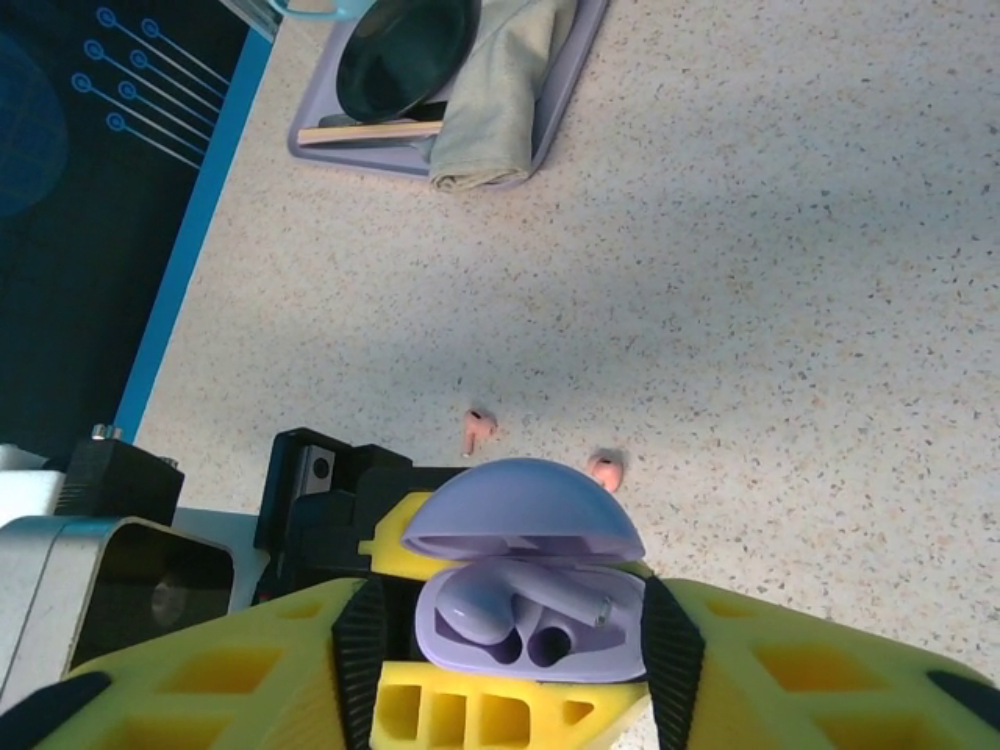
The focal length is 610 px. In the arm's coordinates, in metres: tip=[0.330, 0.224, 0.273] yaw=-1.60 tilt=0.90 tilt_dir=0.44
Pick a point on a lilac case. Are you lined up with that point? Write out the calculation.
Lilac case: at (536, 511)
Going straight down, the gripper lands at: (582, 601)
Offset right in the image: about -0.002 m
Offset up in the image: about 0.016 m
Image right, in the arm's axes = (cos(yaw), sin(yaw)) = (cos(-1.60), sin(-1.60)) = (-0.029, -1.000)
Image up, in the arm's axes = (-sin(yaw), cos(yaw)) = (1.000, -0.029)
Move = offset right * image right + offset up * image up = -0.002 * (-0.029, -1.000) + 0.016 * (1.000, -0.029) = (0.016, 0.002) m
New position = tip + move = (0.330, 0.224) + (0.016, 0.002) = (0.346, 0.226) m
Distance to move = sqrt(0.016^2 + 0.002^2) = 0.016 m
Lined up (within 0.02 m)? 0.016 < 0.02, so yes
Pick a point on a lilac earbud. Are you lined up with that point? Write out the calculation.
Lilac earbud: at (477, 594)
Going straight down, the gripper lands at: (582, 601)
Offset right in the image: about -0.020 m
Offset up in the image: about 0.001 m
Image right, in the arm's axes = (cos(yaw), sin(yaw)) = (cos(-1.60), sin(-1.60)) = (-0.029, -1.000)
Image up, in the arm's axes = (-sin(yaw), cos(yaw)) = (1.000, -0.029)
Move = offset right * image right + offset up * image up = -0.020 * (-0.029, -1.000) + 0.001 * (1.000, -0.029) = (0.002, 0.020) m
New position = tip + move = (0.330, 0.224) + (0.002, 0.020) = (0.332, 0.244) m
Distance to move = sqrt(0.002^2 + 0.020^2) = 0.02010 m
Lined up (within 0.02 m)? 0.02010 >= 0.02, so no
